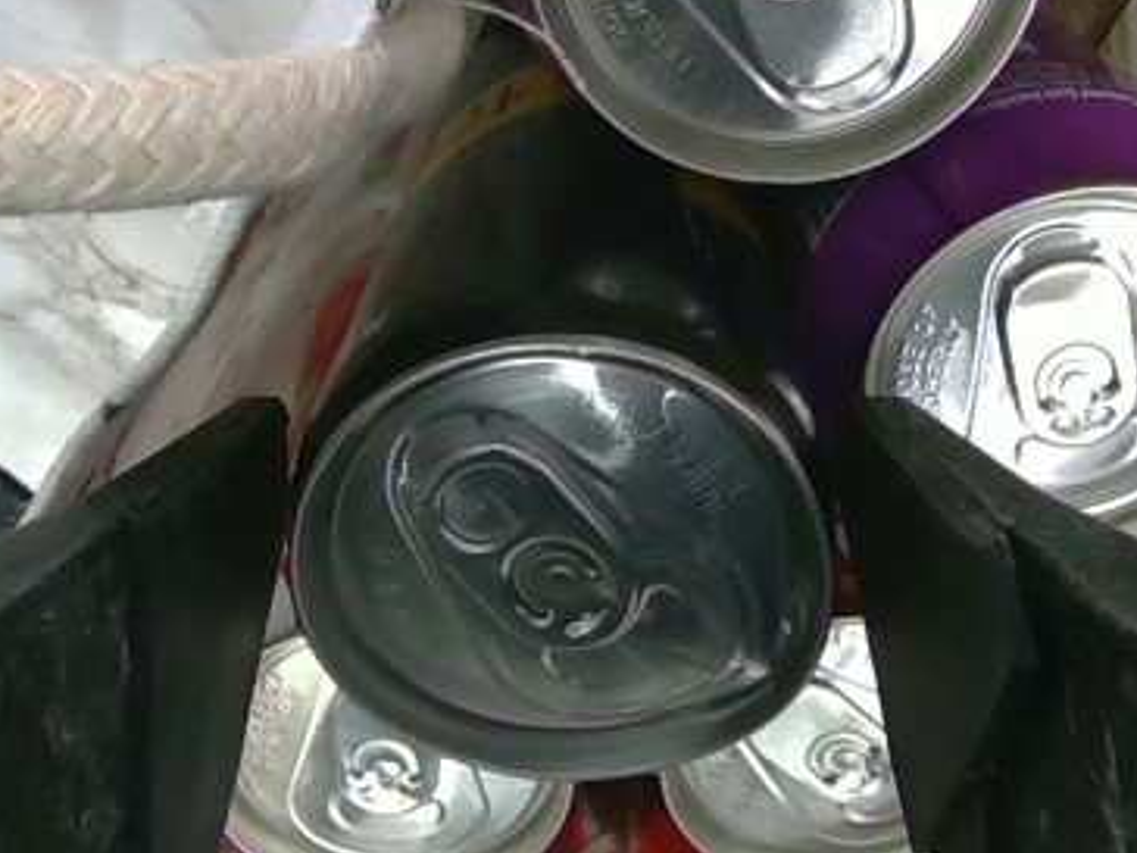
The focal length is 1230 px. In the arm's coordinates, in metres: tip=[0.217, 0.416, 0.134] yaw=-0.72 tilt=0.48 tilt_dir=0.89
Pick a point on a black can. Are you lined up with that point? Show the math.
Black can: pixel (563, 557)
Where the gripper would land: (565, 415)
Gap right in the image ≈ 0.002 m
Gap up in the image ≈ 0.003 m
Image right, in the arm's axes = (cos(yaw), sin(yaw)) = (cos(-0.72), sin(-0.72)) = (0.752, -0.659)
Image up, in the arm's axes = (-sin(yaw), cos(yaw)) = (0.659, 0.752)
Move = gap right × image right + gap up × image up = 0.002 × (0.752, -0.659) + 0.003 × (0.659, 0.752) = (0.003, 0.001) m
Target = tip + move = (0.217, 0.416) + (0.003, 0.001) = (0.220, 0.417) m
Length of the move = √(0.003² + 0.001²) = 0.003 m
Lined up (within 0.02 m)? 0.003 < 0.02, so yes
